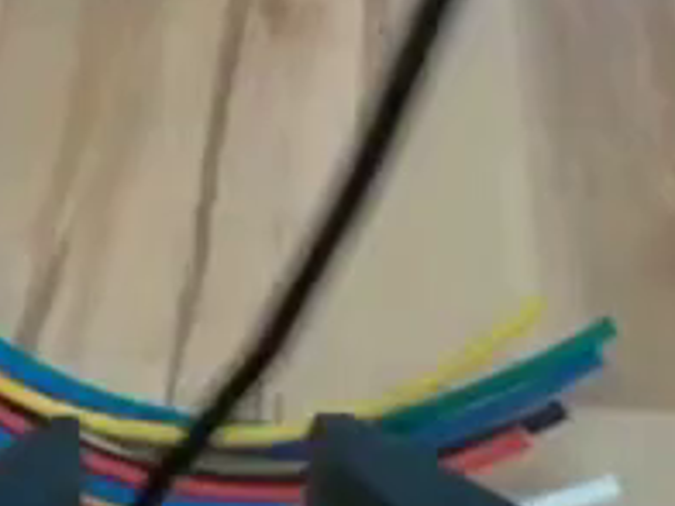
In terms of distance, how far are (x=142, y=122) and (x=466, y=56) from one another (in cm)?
9.7

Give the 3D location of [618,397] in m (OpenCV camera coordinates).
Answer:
(0.060, 0.033, 0.272)

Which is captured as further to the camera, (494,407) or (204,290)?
(204,290)

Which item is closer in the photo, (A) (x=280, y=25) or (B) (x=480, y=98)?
(B) (x=480, y=98)

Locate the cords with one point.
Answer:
[397,98]

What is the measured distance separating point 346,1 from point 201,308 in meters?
0.127

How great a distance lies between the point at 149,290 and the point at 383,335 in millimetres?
63

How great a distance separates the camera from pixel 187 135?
0.335m

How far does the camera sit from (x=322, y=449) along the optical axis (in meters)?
0.097

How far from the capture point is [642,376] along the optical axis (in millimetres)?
275

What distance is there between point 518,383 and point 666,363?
3.8 centimetres

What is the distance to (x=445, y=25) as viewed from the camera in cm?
36.0

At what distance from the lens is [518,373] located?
26.2 centimetres

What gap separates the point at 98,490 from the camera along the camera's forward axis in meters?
0.248

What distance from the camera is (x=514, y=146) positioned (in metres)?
0.324

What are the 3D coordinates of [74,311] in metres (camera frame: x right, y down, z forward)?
(-0.071, 0.016, 0.295)

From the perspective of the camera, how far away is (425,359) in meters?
0.280
